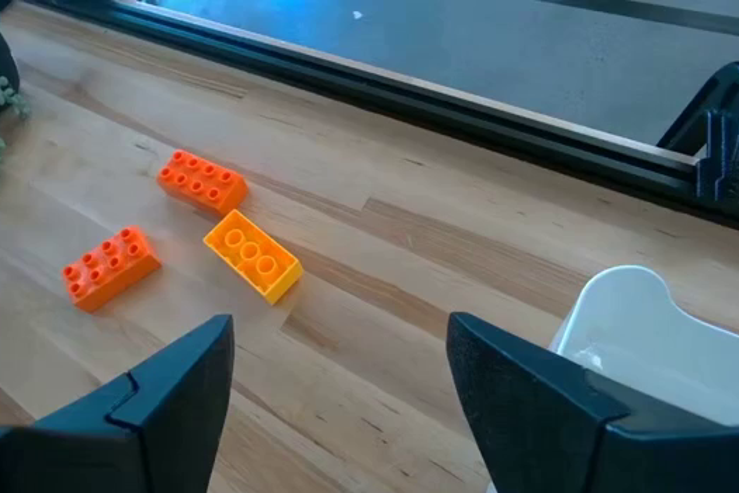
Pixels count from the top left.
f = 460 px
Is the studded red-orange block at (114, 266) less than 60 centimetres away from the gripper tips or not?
Yes.
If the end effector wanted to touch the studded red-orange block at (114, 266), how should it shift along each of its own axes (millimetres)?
145 millimetres to the left, 66 millimetres down, 203 millimetres forward.
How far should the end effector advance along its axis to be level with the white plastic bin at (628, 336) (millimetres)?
102 millimetres.
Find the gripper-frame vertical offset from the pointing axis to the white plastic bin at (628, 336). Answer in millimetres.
63 millimetres down.
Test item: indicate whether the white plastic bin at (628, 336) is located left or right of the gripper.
Right.
